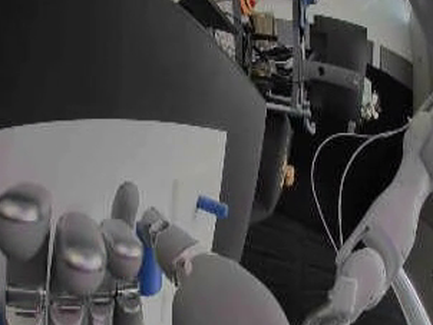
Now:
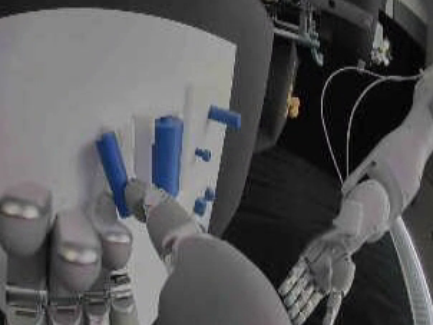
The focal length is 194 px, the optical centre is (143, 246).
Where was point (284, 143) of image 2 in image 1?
[282, 210]
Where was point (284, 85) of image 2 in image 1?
[278, 156]
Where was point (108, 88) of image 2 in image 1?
[93, 194]
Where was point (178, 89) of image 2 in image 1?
[164, 187]
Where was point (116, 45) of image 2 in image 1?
[103, 152]
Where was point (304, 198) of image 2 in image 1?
[302, 264]
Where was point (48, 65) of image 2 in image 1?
[37, 175]
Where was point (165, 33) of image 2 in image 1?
[152, 135]
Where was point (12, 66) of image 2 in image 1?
[5, 175]
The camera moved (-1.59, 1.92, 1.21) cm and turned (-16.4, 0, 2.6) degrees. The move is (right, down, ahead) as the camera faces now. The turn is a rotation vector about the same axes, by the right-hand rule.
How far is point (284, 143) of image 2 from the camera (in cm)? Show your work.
In image 1: (282, 210)
Lens distortion: too large to triangulate
Depth by eye ≈ 275.1 cm
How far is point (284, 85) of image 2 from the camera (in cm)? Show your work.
In image 1: (278, 156)
Lens distortion: too large to triangulate
Depth by eye ≈ 102.4 cm
